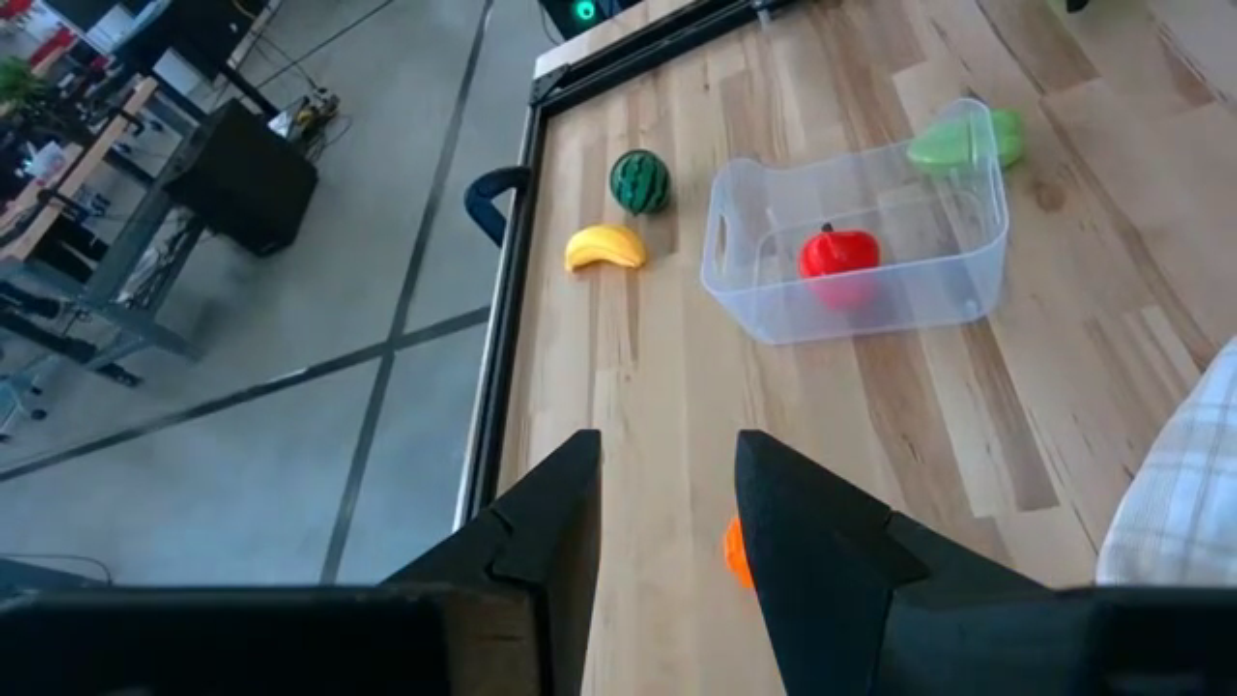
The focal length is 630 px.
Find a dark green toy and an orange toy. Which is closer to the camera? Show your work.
Dark green toy: pixel (642, 173), depth ≈ 60.9 cm
Orange toy: pixel (727, 542), depth ≈ 41.9 cm
Compare the depths: 41.9 < 60.9
Closer: orange toy
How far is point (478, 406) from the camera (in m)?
0.607
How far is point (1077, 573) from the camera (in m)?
0.330
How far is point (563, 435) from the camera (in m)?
0.556
